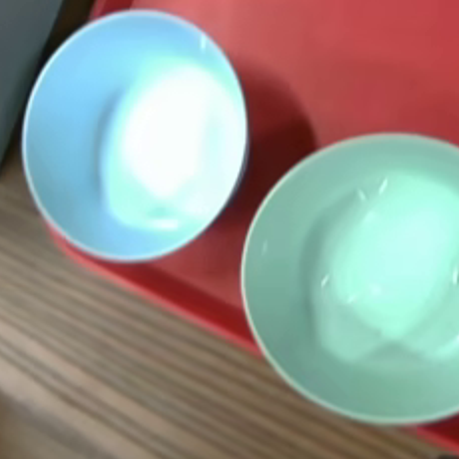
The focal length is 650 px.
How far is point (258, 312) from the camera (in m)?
0.29
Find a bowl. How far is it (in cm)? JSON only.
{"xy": [394, 264], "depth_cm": 30.5}
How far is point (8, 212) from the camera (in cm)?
39.9
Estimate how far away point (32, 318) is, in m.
0.39
